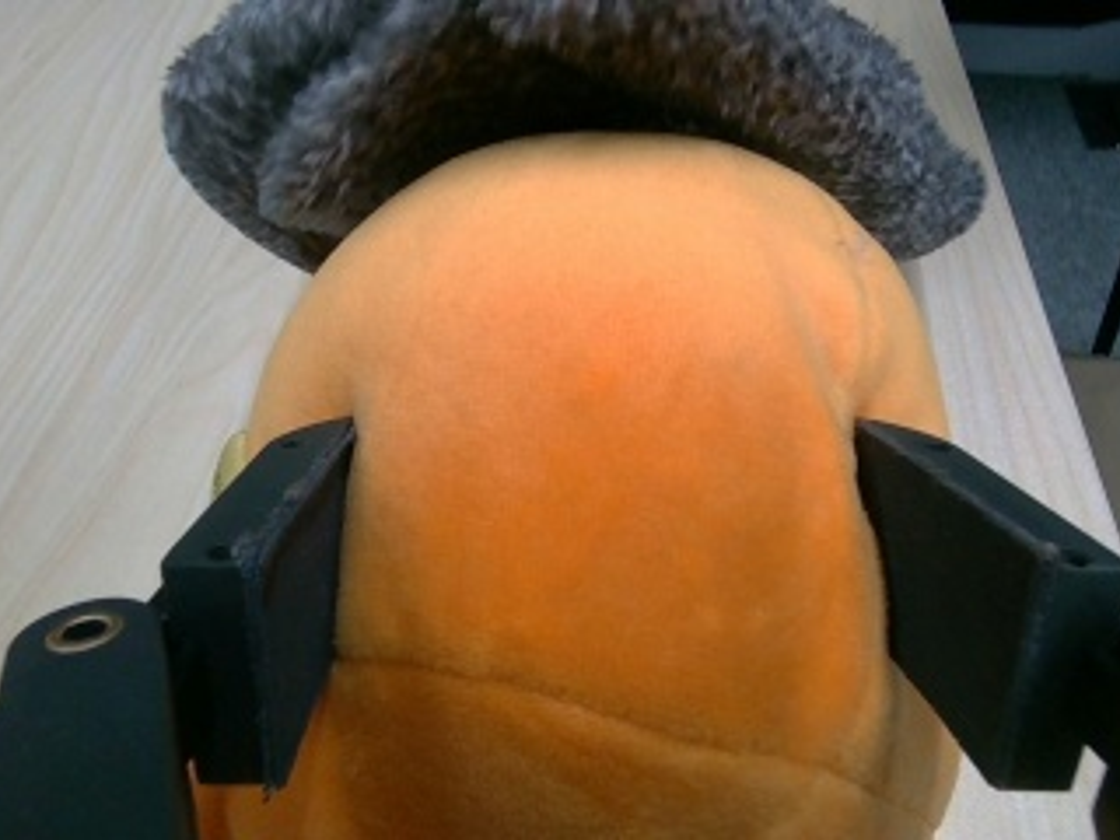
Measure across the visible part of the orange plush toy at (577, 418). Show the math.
Physical size: about 9.6 cm
Endpoints: (253, 418), (943, 418)
Size in pixels = 943 - 253 = 690 px
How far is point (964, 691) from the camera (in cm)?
7.5
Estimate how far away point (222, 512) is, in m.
0.073
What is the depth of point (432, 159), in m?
0.105
